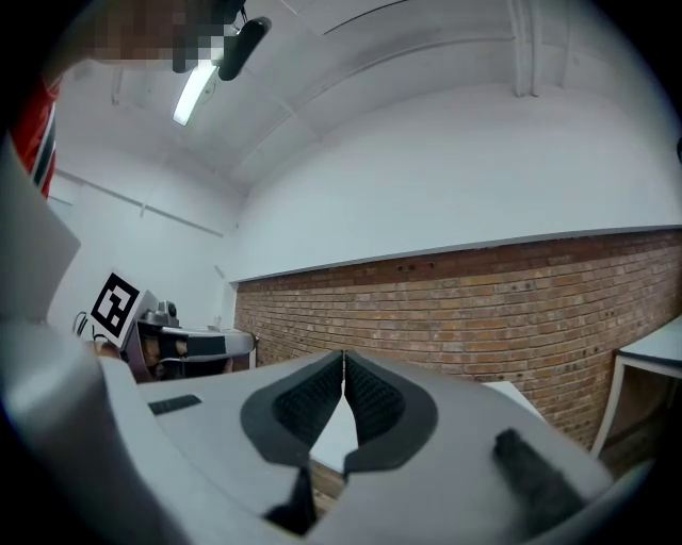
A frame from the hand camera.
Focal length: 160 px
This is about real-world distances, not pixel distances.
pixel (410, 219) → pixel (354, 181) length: 60.6 centimetres
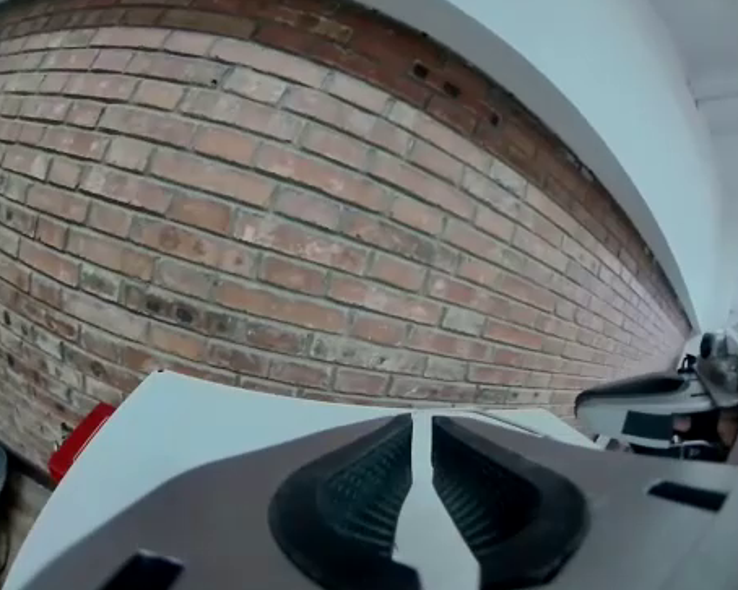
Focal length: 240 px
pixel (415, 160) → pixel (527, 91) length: 30.1 centimetres
